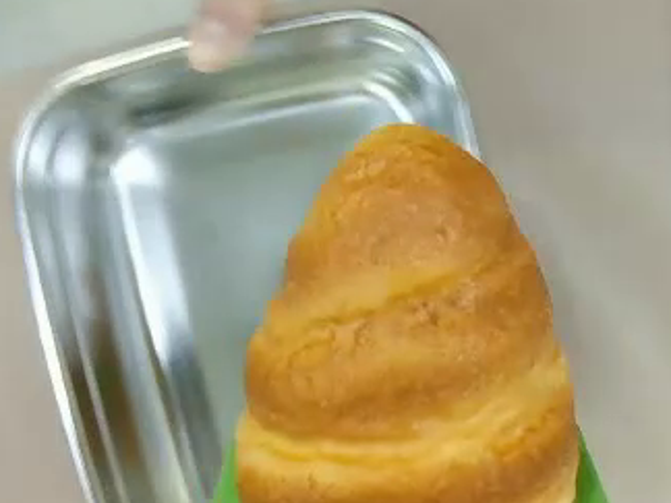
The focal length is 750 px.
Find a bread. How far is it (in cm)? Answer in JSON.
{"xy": [406, 435], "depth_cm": 9.9}
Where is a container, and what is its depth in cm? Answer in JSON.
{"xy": [158, 245], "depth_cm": 24.9}
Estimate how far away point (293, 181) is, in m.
0.243
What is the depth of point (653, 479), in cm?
25.4
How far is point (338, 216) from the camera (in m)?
0.105
